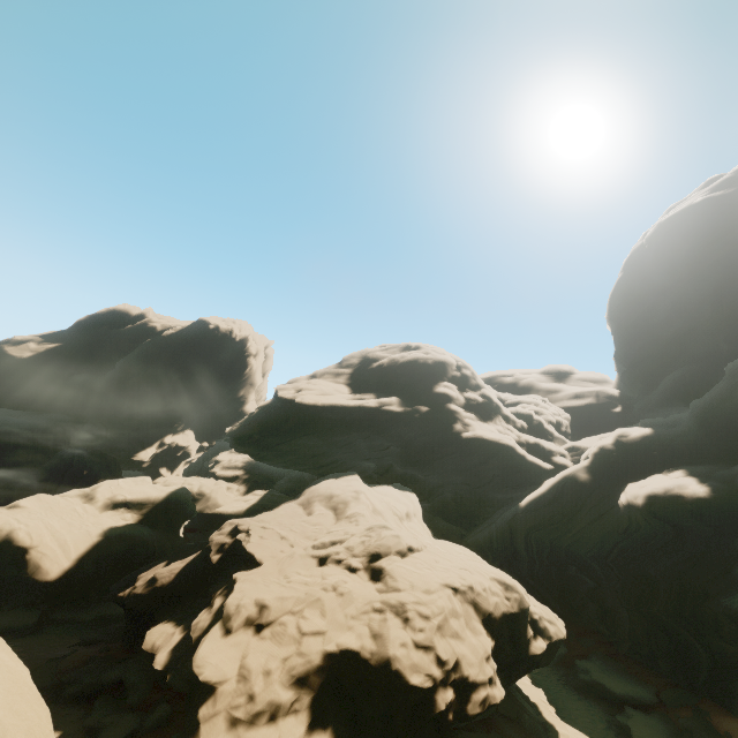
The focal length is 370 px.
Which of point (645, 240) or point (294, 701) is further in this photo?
point (645, 240)

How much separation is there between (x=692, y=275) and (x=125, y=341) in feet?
283

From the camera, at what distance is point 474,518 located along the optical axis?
4234 cm

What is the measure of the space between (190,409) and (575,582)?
186 feet

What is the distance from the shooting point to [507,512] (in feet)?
112

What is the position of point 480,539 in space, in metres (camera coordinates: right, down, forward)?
(10.68, 16.32, 35.41)

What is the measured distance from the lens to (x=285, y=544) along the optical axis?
722 inches

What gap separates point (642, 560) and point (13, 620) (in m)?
38.4

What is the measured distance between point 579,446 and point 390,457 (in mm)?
23819

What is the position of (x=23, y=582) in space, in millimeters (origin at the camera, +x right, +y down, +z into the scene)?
(-21541, 13342, 23016)

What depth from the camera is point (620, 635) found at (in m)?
25.0

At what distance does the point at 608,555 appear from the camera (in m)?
25.8

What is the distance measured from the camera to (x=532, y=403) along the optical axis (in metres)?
57.5

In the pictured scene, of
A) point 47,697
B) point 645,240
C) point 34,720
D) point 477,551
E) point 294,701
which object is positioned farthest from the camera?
point 645,240

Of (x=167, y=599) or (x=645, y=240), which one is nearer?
(x=167, y=599)

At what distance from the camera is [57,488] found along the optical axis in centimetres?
4356

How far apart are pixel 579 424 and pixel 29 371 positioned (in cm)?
8776

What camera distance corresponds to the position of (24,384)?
56031mm

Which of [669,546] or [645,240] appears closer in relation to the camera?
[669,546]

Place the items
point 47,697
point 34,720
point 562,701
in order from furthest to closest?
point 562,701 > point 47,697 > point 34,720

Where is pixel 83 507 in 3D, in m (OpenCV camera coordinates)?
(-23.49, 11.44, 30.38)

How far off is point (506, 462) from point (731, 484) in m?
18.7

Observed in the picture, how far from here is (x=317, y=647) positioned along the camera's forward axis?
12773mm
